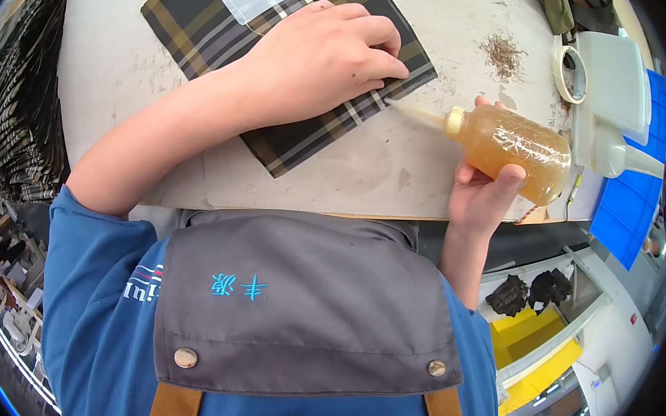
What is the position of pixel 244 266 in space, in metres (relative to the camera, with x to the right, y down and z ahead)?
(-0.062, 0.042, 0.160)

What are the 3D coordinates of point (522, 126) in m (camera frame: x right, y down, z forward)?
(0.148, -0.059, 0.134)

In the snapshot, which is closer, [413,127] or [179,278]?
[179,278]

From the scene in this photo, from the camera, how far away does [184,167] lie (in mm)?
214

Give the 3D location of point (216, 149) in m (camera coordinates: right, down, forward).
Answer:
(-0.115, -0.057, 0.213)

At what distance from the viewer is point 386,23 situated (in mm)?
133

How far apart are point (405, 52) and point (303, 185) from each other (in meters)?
0.169

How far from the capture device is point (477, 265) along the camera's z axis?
243 millimetres

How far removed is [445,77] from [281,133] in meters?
0.178

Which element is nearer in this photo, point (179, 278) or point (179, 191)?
point (179, 278)

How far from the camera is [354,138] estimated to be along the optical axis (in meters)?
0.224

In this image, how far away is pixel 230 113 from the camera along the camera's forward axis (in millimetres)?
132

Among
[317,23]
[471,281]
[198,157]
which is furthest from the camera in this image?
[471,281]

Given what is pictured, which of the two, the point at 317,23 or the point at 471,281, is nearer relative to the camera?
the point at 317,23

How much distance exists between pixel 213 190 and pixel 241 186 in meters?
0.032

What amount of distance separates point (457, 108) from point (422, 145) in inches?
2.65

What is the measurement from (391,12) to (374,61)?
0.093 m

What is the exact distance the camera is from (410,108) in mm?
215

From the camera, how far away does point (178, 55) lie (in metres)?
0.161

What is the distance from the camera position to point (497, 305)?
4.366 feet

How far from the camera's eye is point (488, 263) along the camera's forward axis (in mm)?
1953

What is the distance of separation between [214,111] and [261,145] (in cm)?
9.0

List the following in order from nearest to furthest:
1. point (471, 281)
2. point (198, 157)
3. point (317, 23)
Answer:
point (317, 23) < point (198, 157) < point (471, 281)
